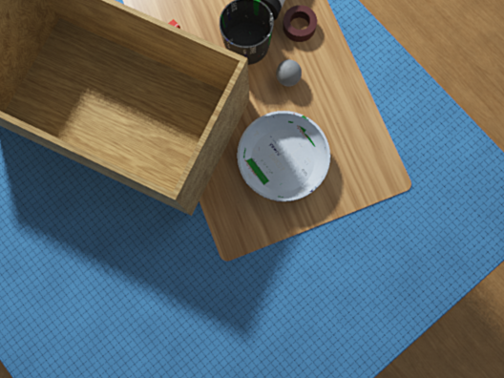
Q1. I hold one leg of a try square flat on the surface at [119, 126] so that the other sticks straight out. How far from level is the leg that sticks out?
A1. Roughly 90°

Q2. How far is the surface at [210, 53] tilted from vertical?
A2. Roughly 0°

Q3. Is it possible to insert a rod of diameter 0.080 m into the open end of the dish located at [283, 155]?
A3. Yes

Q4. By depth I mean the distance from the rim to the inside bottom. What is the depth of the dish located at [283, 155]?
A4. Roughly 0.029 m

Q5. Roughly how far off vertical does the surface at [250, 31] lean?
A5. Roughly 90°

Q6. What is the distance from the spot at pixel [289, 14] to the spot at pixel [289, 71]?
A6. Roughly 0.106 m

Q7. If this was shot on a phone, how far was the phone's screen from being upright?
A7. Roughly 79°

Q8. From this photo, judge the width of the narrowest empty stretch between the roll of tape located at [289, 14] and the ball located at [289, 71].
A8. Roughly 0.044 m

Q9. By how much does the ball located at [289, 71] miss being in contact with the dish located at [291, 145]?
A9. Roughly 0.047 m

